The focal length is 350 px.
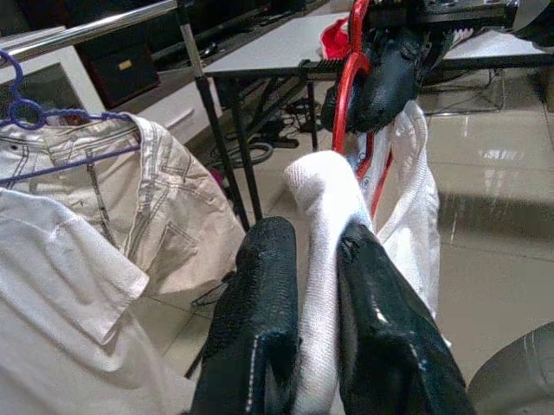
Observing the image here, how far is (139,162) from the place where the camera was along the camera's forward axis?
576 mm

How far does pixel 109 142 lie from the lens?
555 mm

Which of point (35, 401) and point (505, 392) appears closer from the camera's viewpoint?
point (505, 392)

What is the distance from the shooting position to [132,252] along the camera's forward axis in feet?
1.856

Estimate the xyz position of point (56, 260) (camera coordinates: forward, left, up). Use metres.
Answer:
(0.441, 0.285, -0.064)

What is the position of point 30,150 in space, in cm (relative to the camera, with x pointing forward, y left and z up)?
(52.2, 37.8, 9.2)

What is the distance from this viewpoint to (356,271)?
69 mm

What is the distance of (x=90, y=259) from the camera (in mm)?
451

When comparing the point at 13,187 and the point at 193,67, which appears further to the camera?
the point at 193,67

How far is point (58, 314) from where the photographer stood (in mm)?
481

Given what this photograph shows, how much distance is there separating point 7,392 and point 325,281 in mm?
640

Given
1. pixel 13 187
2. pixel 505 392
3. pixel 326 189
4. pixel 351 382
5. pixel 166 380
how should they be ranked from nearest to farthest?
pixel 351 382, pixel 326 189, pixel 505 392, pixel 13 187, pixel 166 380

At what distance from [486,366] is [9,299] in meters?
0.644

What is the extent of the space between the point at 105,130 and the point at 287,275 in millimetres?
570

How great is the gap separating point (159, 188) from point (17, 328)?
0.885ft

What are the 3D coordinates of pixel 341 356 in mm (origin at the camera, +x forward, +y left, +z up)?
(68, -12, -29)

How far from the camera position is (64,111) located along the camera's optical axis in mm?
499

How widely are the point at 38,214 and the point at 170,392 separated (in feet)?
1.449

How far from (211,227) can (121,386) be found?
0.318m

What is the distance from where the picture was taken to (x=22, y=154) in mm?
520

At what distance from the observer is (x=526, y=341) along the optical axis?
40.4cm

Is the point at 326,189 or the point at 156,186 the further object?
the point at 156,186

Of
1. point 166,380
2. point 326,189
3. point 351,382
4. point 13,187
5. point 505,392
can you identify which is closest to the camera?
point 351,382
